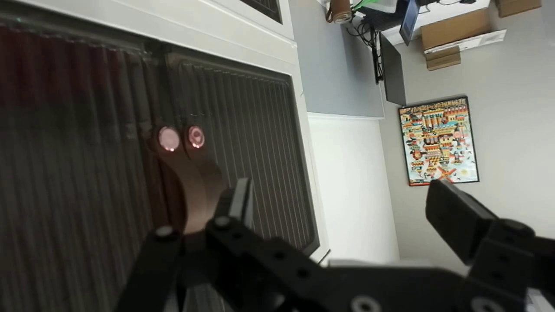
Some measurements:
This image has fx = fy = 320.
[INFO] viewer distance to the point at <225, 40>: 28.4 centimeters
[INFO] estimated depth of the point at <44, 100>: 15.5 centimeters
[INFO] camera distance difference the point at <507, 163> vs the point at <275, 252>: 217.5 centimeters
